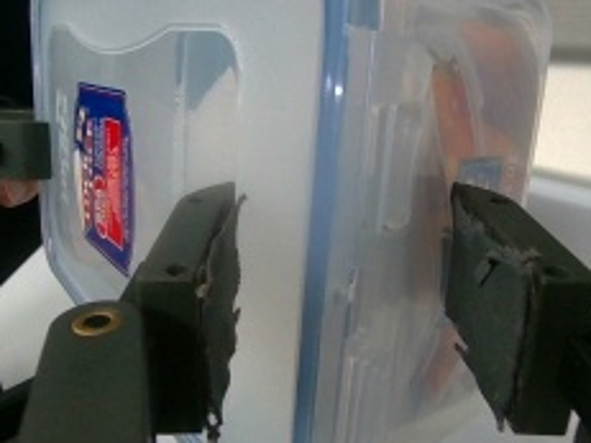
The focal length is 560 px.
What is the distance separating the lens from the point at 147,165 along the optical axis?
17.4 centimetres

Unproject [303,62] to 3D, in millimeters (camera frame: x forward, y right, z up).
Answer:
(90, 1, 26)

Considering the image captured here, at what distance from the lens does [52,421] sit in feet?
0.18

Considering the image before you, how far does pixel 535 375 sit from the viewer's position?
0.08 metres

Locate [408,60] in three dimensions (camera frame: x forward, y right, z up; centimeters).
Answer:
(8.7, 1.8, 2.6)

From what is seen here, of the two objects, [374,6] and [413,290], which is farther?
[413,290]

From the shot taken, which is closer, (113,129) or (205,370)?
(205,370)

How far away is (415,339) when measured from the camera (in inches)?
4.64

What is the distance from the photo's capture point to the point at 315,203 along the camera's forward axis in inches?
3.56

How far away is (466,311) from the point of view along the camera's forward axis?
9.6 centimetres

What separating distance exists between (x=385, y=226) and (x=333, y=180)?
13 mm

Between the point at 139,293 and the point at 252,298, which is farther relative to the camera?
the point at 252,298

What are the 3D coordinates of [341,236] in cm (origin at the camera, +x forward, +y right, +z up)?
(9.0, 0.7, -0.2)

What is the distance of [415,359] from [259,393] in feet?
0.12

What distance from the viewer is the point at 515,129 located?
0.470 ft

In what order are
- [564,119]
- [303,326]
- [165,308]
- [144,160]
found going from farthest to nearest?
[564,119], [144,160], [303,326], [165,308]

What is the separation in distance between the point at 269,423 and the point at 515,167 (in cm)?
9.3

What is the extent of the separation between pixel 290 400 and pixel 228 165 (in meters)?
0.05

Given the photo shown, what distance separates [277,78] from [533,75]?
0.08 metres

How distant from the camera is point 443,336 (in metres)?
0.13

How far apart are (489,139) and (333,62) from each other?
6.3cm

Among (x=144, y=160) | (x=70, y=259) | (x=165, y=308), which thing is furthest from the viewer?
(x=70, y=259)

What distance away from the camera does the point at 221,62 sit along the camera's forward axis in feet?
0.39
